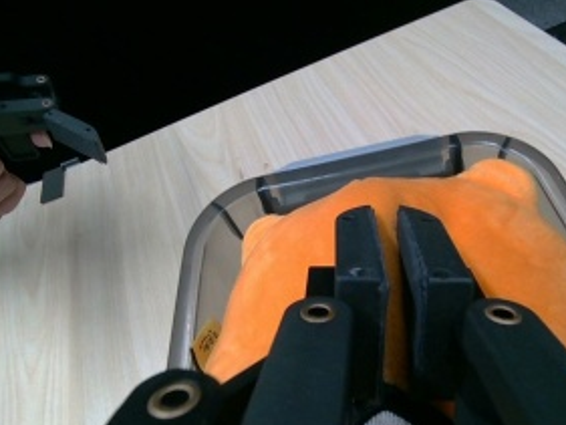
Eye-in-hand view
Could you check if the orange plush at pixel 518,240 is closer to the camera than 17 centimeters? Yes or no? yes
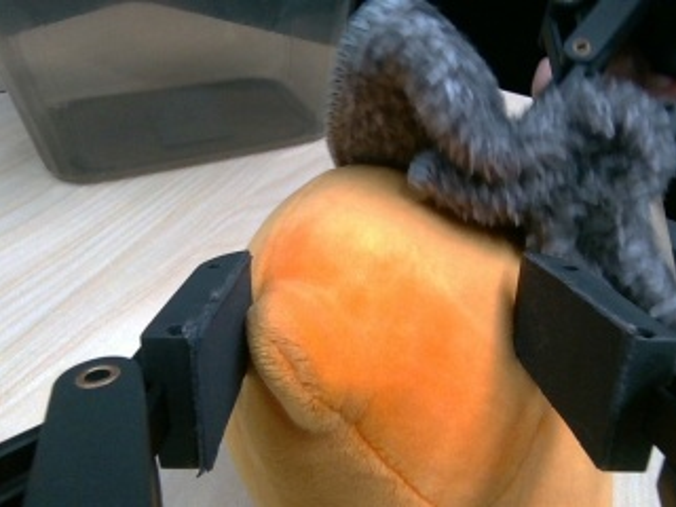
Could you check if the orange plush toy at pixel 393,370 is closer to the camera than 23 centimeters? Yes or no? yes
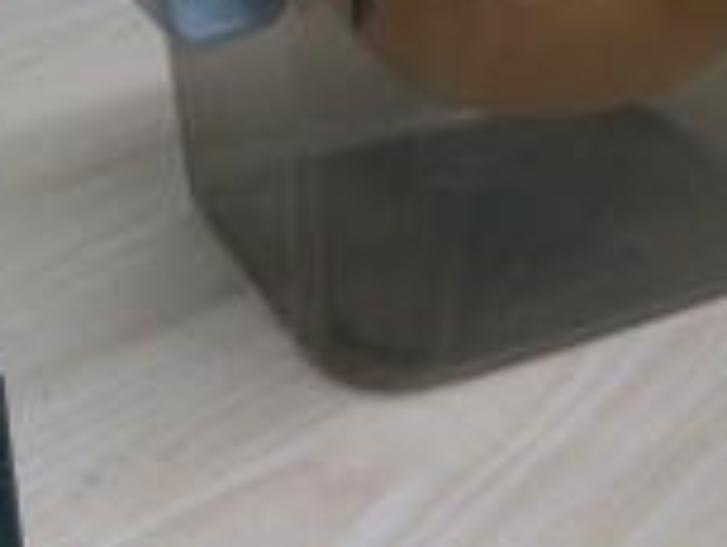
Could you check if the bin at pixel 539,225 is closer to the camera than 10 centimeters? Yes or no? no
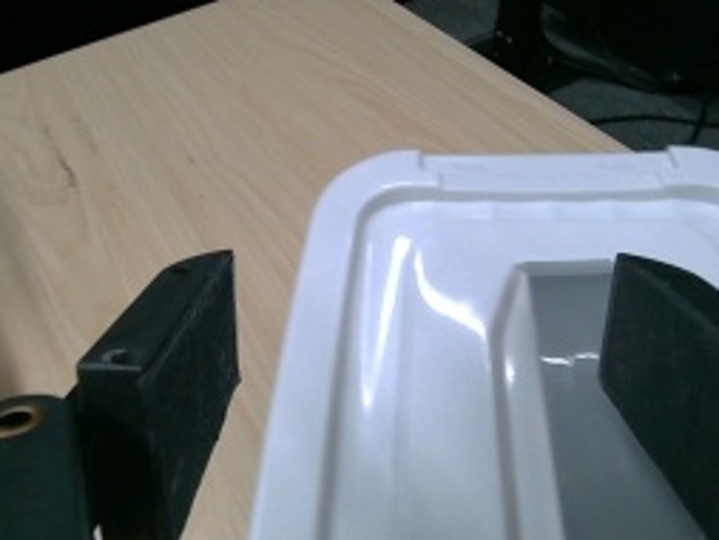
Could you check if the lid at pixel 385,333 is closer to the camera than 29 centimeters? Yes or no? yes
